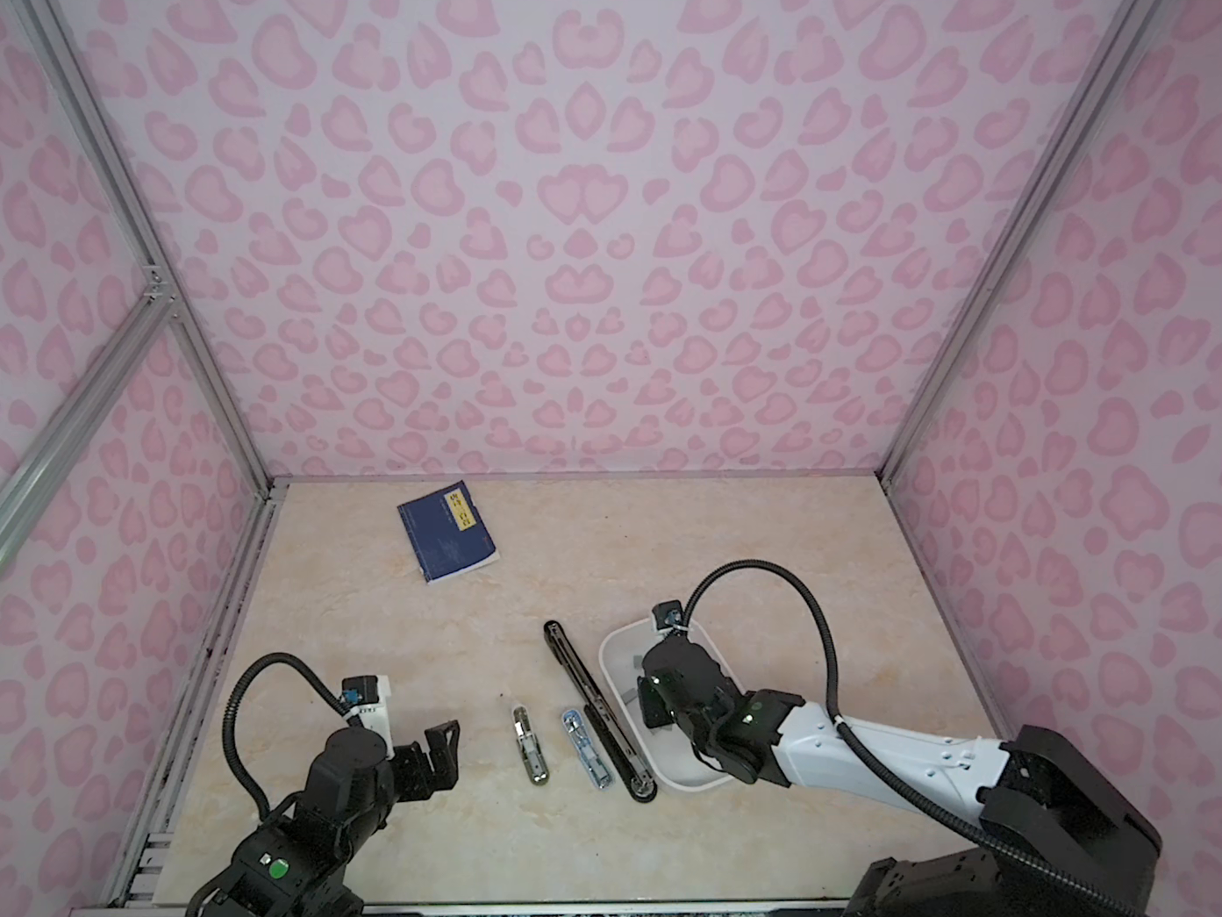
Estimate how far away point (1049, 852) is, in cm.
42.0
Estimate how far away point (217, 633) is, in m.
1.068
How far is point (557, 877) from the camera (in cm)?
80.4
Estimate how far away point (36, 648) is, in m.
0.740
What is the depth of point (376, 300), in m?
1.000
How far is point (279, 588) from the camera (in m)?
1.082
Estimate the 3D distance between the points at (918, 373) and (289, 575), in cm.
111.1
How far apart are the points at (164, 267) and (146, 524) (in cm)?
36.3
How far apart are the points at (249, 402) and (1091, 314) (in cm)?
123.5
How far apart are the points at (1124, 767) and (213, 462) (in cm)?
136.7
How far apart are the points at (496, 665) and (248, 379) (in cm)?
63.3
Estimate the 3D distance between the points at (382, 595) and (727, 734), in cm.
62.9
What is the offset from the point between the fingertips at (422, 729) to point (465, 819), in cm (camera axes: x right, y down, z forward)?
4.9, 12.6, 3.6
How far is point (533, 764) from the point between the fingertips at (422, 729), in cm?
16.7
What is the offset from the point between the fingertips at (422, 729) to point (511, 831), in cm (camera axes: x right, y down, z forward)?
10.9, 13.8, 2.8
